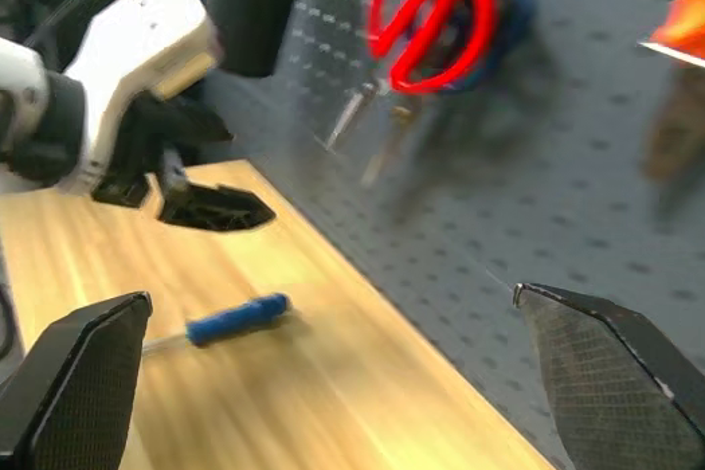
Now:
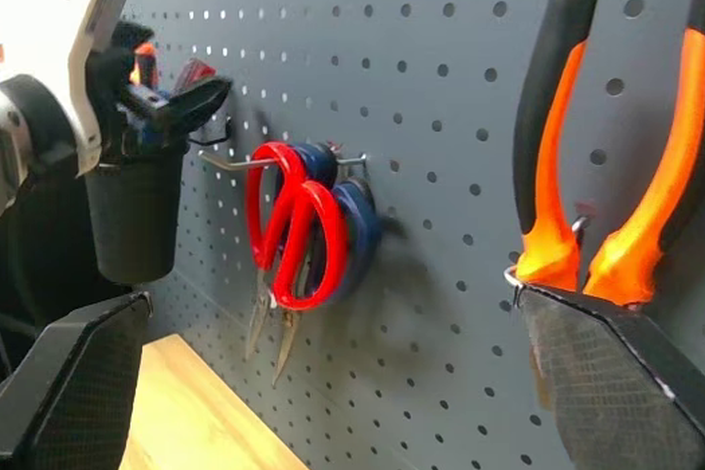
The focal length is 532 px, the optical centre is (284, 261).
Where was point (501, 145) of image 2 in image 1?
out of view
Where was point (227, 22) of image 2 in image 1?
out of view
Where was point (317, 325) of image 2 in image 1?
[411, 135]
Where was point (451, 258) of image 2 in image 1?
[581, 52]
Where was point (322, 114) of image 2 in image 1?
out of view
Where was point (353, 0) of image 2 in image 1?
out of view
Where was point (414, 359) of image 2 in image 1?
[510, 160]
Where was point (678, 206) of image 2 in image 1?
out of view
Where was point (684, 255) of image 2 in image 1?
out of view
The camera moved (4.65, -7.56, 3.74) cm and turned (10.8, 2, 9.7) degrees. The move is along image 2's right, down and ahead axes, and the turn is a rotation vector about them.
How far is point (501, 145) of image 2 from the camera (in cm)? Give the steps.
Same point in image 1: out of view, so can't triangulate
Estimated depth ≈ 21.1 cm
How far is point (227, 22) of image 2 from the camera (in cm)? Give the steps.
Same point in image 1: out of view, so can't triangulate
Estimated depth ≈ 35.3 cm
